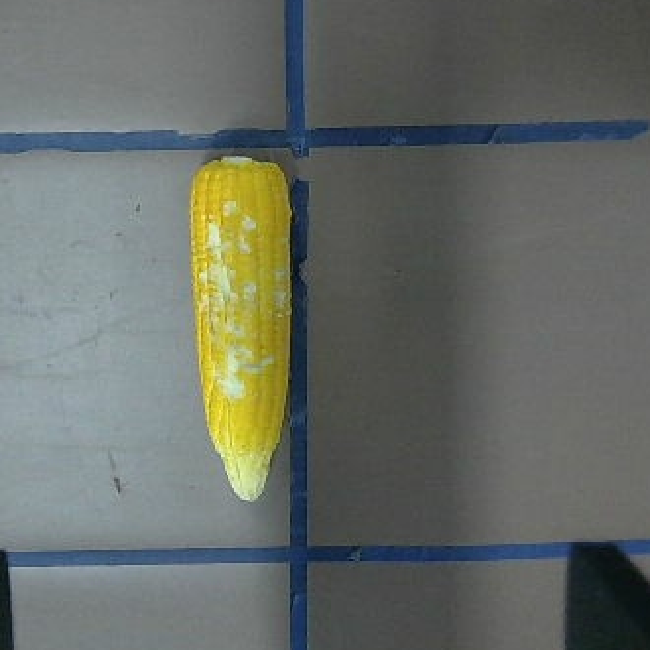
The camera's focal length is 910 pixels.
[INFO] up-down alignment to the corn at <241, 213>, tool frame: 4.0 centimeters up
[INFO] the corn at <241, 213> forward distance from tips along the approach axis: 27.9 centimeters
